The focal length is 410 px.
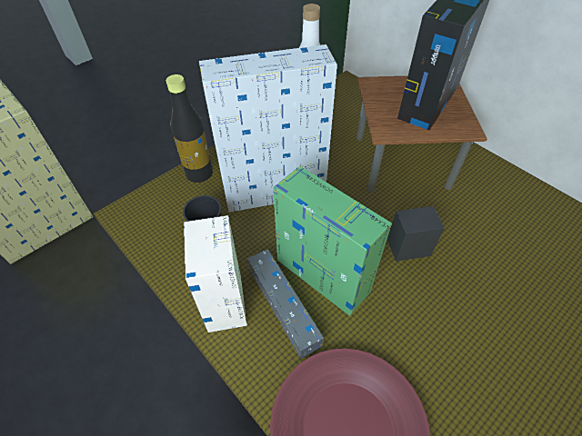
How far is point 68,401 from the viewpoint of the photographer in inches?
52.54

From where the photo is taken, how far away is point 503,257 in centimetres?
75.6

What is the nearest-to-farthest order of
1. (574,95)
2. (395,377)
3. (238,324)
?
(395,377), (238,324), (574,95)

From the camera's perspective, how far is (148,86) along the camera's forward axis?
7.888ft

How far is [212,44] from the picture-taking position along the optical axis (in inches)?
106.00

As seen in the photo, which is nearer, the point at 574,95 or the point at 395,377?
the point at 395,377

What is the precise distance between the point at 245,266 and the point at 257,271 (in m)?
0.06

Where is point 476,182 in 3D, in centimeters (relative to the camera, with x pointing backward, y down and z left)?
(-87.2, -7.7, -39.4)

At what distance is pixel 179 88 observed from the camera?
713 mm

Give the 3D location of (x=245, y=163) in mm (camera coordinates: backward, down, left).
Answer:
(-732, -97, 82)

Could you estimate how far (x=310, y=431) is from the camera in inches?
22.70

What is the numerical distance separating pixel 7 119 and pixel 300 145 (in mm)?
1129

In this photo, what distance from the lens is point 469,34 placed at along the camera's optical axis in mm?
668

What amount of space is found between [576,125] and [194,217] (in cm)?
73.4

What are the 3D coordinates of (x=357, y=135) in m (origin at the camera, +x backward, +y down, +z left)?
(-0.948, -0.191, -0.155)

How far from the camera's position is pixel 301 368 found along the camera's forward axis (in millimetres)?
614

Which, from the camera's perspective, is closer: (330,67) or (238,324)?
(330,67)

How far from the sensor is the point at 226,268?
1.771 feet

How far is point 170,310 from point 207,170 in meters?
0.31

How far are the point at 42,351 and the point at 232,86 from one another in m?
1.32

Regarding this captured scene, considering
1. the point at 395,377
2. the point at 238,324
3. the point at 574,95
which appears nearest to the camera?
the point at 395,377

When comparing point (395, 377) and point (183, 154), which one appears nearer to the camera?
point (395, 377)

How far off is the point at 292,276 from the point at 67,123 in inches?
78.43
